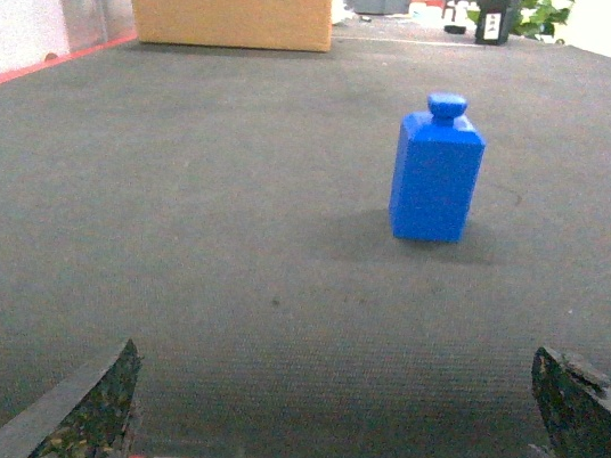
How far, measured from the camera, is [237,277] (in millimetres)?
271

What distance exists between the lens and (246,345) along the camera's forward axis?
22.9 centimetres

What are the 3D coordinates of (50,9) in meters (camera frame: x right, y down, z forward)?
(-0.499, -0.430, 0.919)

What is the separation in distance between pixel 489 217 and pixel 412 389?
185 millimetres

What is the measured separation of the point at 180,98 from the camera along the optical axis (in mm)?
659

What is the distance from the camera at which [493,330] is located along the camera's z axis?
0.240m

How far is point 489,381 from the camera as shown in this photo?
0.216m

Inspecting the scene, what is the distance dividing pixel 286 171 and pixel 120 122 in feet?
0.800

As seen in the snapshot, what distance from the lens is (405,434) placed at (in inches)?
8.26

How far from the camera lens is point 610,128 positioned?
0.610 meters

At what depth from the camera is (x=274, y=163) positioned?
43.8cm

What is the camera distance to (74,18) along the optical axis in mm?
1017

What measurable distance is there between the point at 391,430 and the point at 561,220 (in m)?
0.232

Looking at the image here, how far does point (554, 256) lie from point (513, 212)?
6.4cm

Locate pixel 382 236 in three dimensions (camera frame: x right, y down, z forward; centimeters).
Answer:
(5.3, 0.5, 31.8)

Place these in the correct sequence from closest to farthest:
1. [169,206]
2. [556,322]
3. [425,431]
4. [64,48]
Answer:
[425,431] → [556,322] → [169,206] → [64,48]

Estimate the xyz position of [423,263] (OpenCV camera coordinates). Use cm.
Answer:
(7.4, 2.2, 29.0)

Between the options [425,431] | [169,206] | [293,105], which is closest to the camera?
[425,431]

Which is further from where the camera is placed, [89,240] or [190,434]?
[89,240]

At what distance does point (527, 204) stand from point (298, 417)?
26.9 centimetres

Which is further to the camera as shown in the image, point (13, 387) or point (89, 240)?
point (89, 240)

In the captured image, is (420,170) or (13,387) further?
(420,170)

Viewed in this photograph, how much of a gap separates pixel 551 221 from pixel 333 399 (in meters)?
0.236
